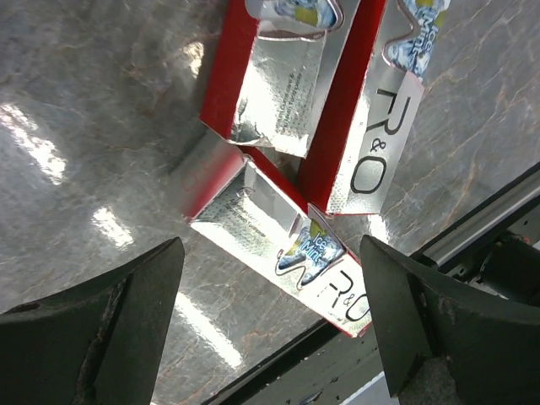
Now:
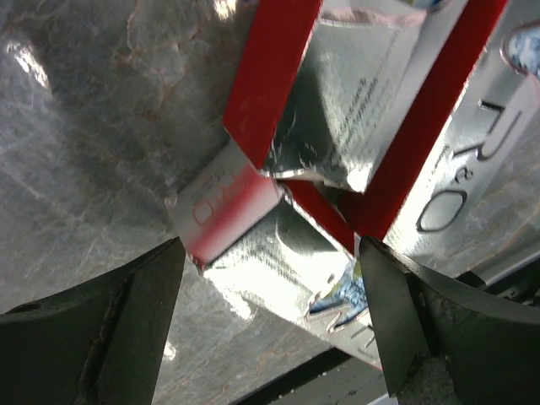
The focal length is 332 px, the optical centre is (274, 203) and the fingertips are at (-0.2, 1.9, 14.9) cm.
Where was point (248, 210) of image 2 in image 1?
[222, 175]
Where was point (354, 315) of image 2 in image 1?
[317, 273]
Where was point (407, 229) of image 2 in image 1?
[345, 190]
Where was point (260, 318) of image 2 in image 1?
[241, 294]
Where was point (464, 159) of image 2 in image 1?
[376, 132]
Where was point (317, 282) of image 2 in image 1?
[281, 237]
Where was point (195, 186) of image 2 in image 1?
[182, 167]
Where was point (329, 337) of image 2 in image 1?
[298, 294]
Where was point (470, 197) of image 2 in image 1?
[388, 163]
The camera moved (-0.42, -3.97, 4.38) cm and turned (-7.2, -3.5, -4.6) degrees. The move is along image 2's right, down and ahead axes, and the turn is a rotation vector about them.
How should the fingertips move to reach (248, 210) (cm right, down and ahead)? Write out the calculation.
Same point in image 1: (222, 175)
Lens distortion: small
Corrected for the turn = (222, 175) rotated by (7.2, 3.5, 4.6) degrees = (246, 129)
Shift in y = 129 - 210 = -81 px
Pixels from centre = 129 - 203 = -74 px
Depth = (focal length * move down - pixels from centre * move ahead) / shift = (332 * (-3.97) - (-74) * 4.38) / (-81) = (-1318.04 - (-324.12)) / (-81) = -993.92 / (-81) = 12.3 cm
Right of the camera = (x - centre x) * depth / focal length = (248 - 274) * 12.3 / 332 = -1.0 cm
Down from the camera = (y - centre y) * depth / focal length = (210 - 203) * 12.3 / 332 = 0.3 cm
From the fingertips = (right, down, depth) - fingertips = (-1.0, 0.3, 12.3) - (-0.2, 1.9, 14.9) = (-0.8, -1.6, -2.6) cm
Between the fingers? no
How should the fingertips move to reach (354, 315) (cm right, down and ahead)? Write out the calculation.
Same point in image 1: (317, 273)
Lens distortion: small
Corrected for the turn = (317, 273) rotated by (7.2, 3.5, 4.6) degrees = (333, 235)
Shift in y = 235 - 315 = -80 px
Pixels from centre = 235 - 203 = 32 px
Depth = (focal length * move down - pixels from centre * move ahead) / shift = (332 * (-3.97) - 32 * 4.38) / (-80) = (-1318.04 - 140.16) / (-80) = -1458.2 / (-80) = 18.2 cm
Right of the camera = (x - centre x) * depth / focal length = (354 - 274) * 18.2 / 332 = 4.4 cm
Down from the camera = (y - centre y) * depth / focal length = (315 - 203) * 18.2 / 332 = 6.1 cm
From the fingertips = (right, down, depth) - fingertips = (4.4, 6.1, 18.2) - (-0.2, 1.9, 14.9) = (4.6, 4.2, 3.3) cm
Between the fingers? no
